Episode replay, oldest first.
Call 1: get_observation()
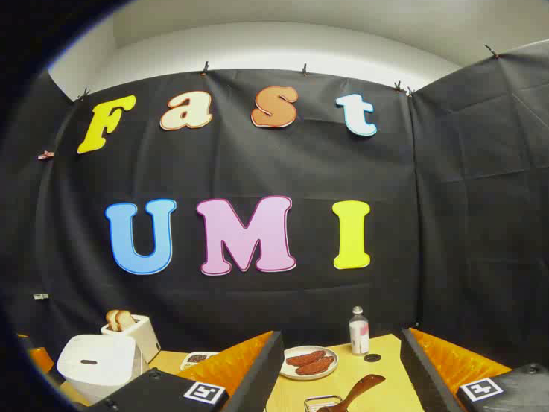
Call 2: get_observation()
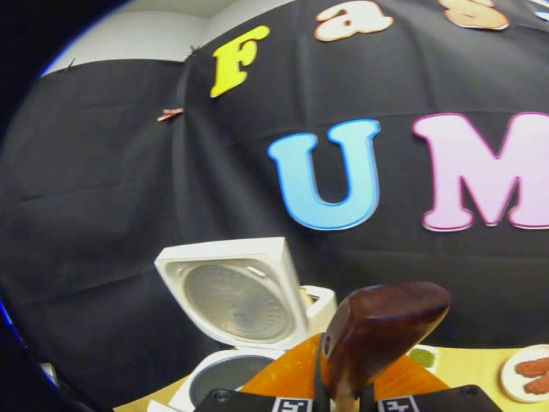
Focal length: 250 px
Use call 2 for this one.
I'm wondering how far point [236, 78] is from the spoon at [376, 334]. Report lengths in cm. 99.7
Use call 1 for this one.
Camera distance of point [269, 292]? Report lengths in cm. 85.2
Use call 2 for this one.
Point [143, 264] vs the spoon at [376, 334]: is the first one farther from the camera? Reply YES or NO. YES
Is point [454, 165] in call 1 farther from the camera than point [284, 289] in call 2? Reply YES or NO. YES
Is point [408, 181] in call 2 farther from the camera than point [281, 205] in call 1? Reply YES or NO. NO
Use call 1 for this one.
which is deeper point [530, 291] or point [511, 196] point [511, 196]
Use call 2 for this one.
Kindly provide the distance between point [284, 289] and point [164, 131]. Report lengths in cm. 105.8
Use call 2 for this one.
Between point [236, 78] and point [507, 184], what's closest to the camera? point [507, 184]
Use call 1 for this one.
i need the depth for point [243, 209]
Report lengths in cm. 91.2
